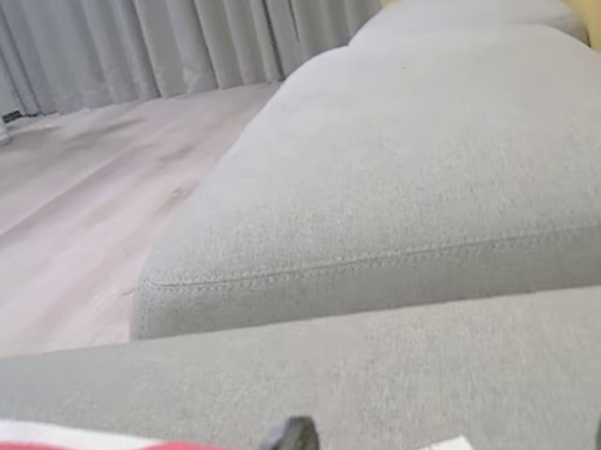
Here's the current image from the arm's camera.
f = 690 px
Prompt: Which lies at a shorter distance from the camera: pixel (x=494, y=59) or pixel (x=93, y=115)? Tell me briefly.
Response: It looks like pixel (x=494, y=59) is nearer.

Prompt: Find the depth of pixel (x=520, y=356). (in feet) Tell me briefly.
Response: Roughly 0.9 ft from the viewpoint.

Prompt: Depth of pixel (x=73, y=304) from the viewer, in feet? Tell me briefly.
Response: Depth: 4.9 ft.

Prompt: Please identify which of pixel (x=94, y=69) and pixel (x=527, y=6) is nearest the camera. Tell me briefly.
Response: It looks like pixel (x=527, y=6) is nearer.

